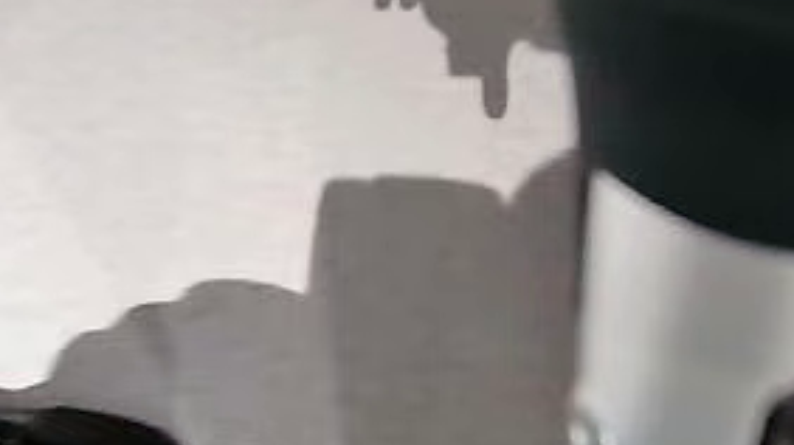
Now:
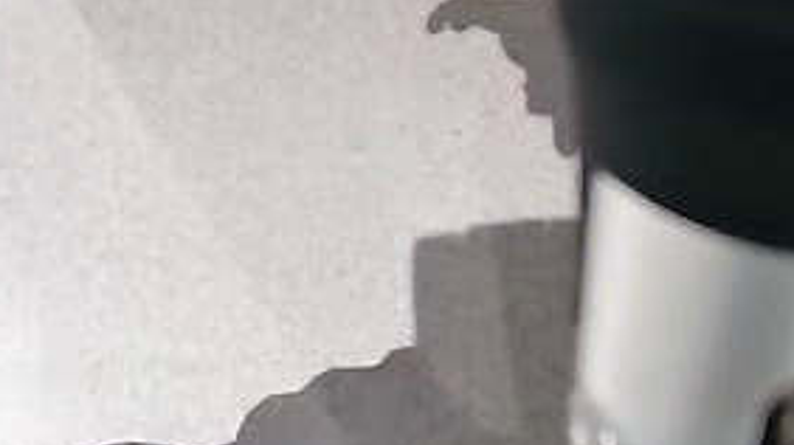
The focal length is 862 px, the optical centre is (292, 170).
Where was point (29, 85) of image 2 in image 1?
out of view
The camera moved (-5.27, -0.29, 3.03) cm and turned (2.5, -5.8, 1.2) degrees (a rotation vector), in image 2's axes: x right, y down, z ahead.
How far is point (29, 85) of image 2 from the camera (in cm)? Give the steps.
In image 1: out of view, so can't triangulate
Depth by eye ≈ 54.4 cm
